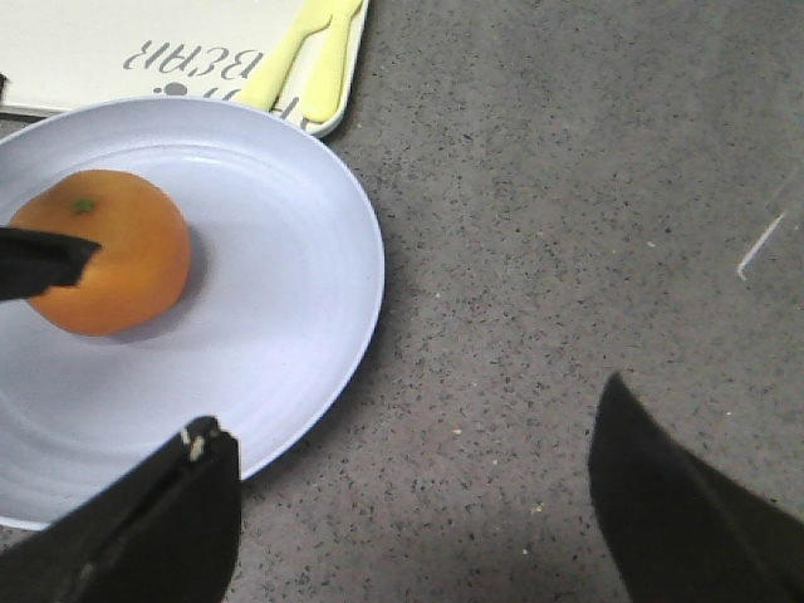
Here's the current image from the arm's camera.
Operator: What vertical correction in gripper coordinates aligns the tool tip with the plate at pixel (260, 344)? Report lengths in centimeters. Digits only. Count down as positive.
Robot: 5.7
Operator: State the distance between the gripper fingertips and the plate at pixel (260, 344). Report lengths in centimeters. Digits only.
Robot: 18.7
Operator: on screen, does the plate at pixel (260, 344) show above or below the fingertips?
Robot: above
